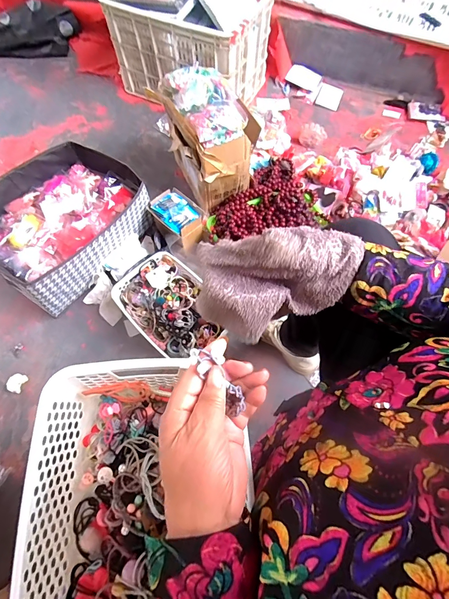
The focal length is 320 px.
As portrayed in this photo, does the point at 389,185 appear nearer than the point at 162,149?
Yes

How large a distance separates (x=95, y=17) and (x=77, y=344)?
1.572m

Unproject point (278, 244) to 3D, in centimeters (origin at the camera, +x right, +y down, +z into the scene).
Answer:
(4.8, -4.8, 28.3)

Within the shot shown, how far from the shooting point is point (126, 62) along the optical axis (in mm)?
1222

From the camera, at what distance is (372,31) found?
120.8cm

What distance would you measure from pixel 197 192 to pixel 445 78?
1.021 meters

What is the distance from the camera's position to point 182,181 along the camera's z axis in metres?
1.126

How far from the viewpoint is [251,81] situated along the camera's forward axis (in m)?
1.250

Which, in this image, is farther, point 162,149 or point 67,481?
point 162,149

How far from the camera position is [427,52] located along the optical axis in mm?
1181

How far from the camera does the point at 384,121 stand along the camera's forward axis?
1.270 meters

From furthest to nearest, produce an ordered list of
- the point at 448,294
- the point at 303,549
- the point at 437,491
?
the point at 448,294 → the point at 303,549 → the point at 437,491

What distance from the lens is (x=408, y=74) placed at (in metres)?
1.212

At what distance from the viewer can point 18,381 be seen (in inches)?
32.19

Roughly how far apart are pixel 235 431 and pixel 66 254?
2.391ft

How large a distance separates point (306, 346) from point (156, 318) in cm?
36.2

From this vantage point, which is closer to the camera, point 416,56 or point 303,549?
point 303,549

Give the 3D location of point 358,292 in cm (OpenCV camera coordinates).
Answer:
(14.2, -0.7, 33.9)

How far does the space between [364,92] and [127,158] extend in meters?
0.971

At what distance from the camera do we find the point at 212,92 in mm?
799

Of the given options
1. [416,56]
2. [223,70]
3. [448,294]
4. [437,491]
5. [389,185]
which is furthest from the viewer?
[416,56]

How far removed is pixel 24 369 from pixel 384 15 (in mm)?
1739

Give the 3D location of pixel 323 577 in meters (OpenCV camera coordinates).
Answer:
(0.054, 0.150, 0.173)
